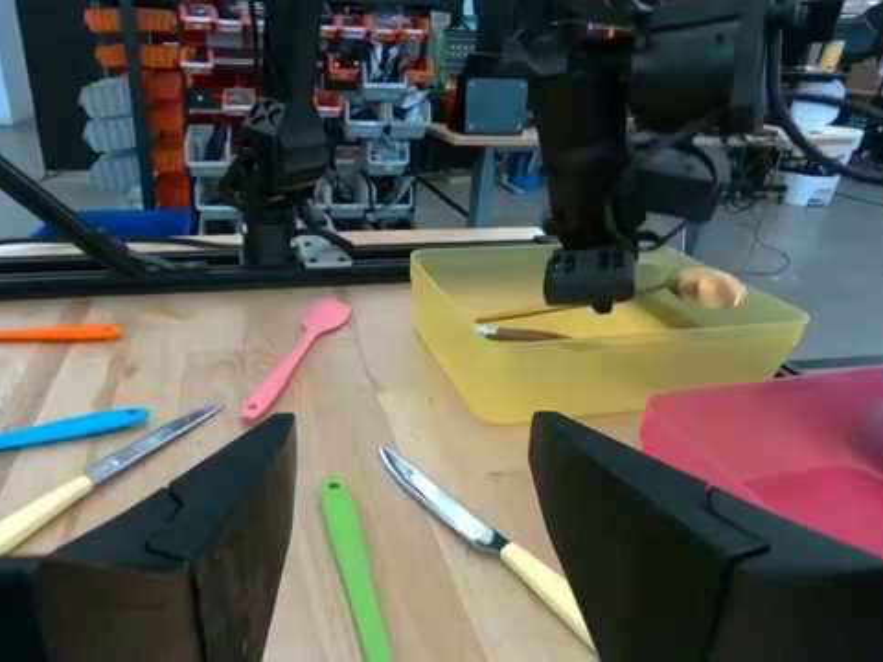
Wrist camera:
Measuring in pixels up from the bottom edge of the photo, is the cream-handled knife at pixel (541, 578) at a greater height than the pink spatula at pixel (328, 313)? no
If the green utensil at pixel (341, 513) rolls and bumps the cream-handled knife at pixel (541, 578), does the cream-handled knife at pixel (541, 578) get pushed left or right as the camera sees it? right
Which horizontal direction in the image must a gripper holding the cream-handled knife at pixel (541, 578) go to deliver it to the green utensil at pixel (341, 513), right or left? left
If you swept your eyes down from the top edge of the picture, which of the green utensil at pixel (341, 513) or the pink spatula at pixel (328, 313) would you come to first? the pink spatula
